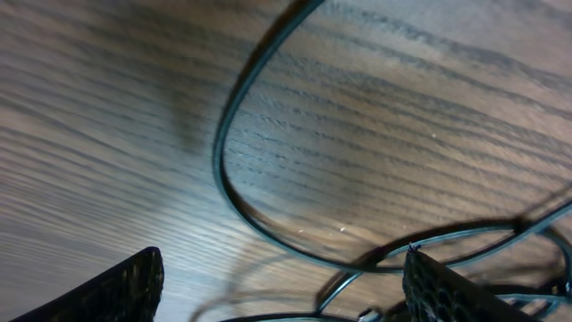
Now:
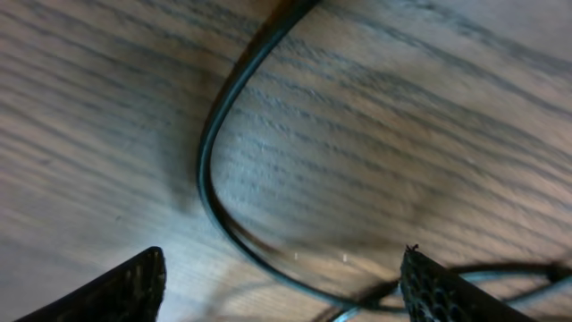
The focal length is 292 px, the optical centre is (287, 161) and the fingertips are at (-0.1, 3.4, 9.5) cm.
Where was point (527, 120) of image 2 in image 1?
[472, 99]
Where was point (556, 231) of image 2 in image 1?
[514, 189]
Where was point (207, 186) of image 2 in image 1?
[222, 175]
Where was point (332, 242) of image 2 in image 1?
[329, 215]
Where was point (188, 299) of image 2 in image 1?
[211, 277]
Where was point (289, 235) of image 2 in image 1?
[293, 212]
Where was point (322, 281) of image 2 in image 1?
[326, 250]
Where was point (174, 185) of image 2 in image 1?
[194, 177]
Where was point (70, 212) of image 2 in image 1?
[107, 208]
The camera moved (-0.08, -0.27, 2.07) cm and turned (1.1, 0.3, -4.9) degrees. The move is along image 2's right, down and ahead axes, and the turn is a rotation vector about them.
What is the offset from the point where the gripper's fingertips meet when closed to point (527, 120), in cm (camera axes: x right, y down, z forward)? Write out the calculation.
In image 1: (472, 99)
Lens distortion: small
Without the rotation = (472, 99) rotated by (-1.1, -0.3, 4.9) degrees = (474, 121)
Shift in x = 474 − 527 = -53 px
Pixels from centre = 474 − 287 = 187 px
Depth = (focal length × move right − pixels from centre × move ahead) / shift = (292 × (-0.08) − 187 × 2.07) / (-53) = (-23.36 − 387.09) / (-53) = -410.45 / (-53) = 7.7 cm
Right of the camera = (x − centre x) × depth / focal length = (527 − 287) × 7.7 / 292 = 6.3 cm
Down from the camera = (y − centre y) × depth / focal length = (120 − 161) × 7.7 / 292 = -1.1 cm
Offset = (right, down, depth) − fingertips = (6.3, -1.1, 7.7) − (-0.1, 3.4, 9.5) = (6.4, -4.5, -1.8) cm
Would the fingertips close on that exact spot? no
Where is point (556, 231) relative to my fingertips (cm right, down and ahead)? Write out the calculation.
In image 1: (514, 189)
Lens distortion: small
Without the rotation = (514, 189) rotated by (-1.1, -0.3, 4.9) degrees = (509, 214)
Shift in x = 509 − 556 = -47 px
Pixels from centre = 509 − 287 = 222 px
Depth = (focal length × move right − pixels from centre × move ahead) / shift = (292 × (-0.08) − 222 × 2.07) / (-47) = (-23.36 − 459.54) / (-47) = -482.9 / (-47) = 10.3 cm
Right of the camera = (x − centre x) × depth / focal length = (556 − 287) × 10.3 / 292 = 9.5 cm
Down from the camera = (y − centre y) × depth / focal length = (231 − 161) × 10.3 / 292 = 2.5 cm
Offset = (right, down, depth) − fingertips = (9.5, 2.5, 10.3) − (-0.1, 3.4, 9.5) = (9.6, -0.9, 0.8) cm
Would the fingertips close on that exact spot? no
